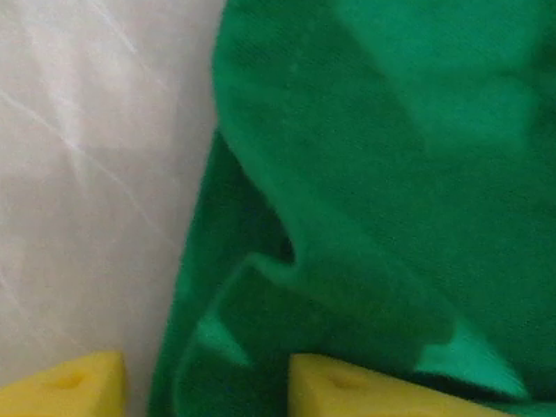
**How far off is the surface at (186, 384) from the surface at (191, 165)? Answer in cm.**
3.7

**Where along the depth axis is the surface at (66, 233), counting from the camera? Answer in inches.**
3.5

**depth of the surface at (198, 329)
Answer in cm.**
8.5

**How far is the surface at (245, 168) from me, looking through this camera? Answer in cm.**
9.1

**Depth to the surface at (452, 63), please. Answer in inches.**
4.1

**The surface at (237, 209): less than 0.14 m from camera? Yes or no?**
yes

